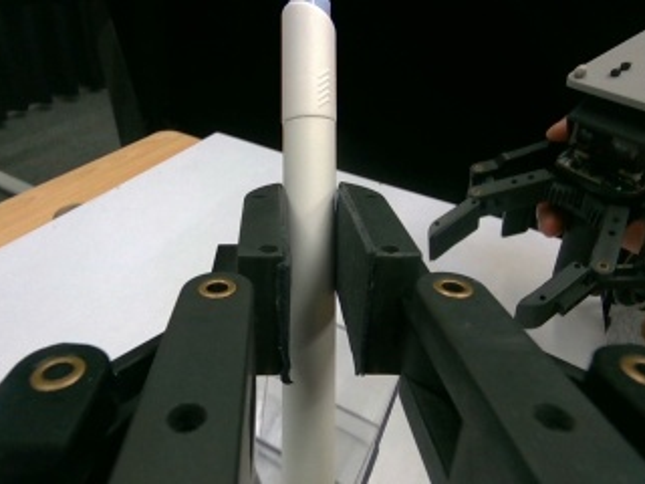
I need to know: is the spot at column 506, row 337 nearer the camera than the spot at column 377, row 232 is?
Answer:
yes
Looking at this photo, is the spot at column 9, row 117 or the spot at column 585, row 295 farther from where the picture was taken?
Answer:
spot at column 9, row 117
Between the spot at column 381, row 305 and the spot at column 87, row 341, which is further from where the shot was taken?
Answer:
spot at column 87, row 341
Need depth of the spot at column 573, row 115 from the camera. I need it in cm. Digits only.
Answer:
25.7
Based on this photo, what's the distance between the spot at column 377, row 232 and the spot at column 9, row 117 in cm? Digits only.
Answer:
270.3
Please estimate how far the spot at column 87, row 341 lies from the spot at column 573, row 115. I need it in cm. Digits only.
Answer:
34.7
